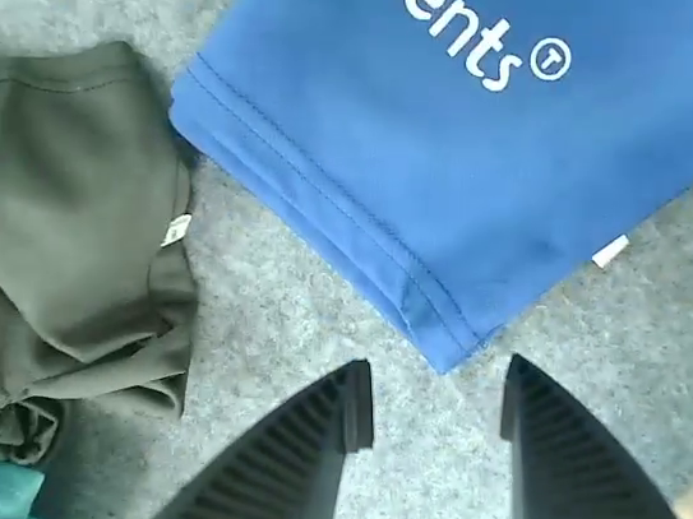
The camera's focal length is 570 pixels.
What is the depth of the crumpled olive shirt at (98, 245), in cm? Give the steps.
Physical size ≈ 12.3 cm
Opposite edges: (98, 46), (98, 397)
Size in pixels = 397 - 46 = 351 px
Distance = focal length · physical size / size in pixels = 570 · 12.3 / 351 = 20.0 cm
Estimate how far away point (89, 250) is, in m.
0.187
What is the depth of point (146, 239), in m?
0.200
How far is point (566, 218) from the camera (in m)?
0.197
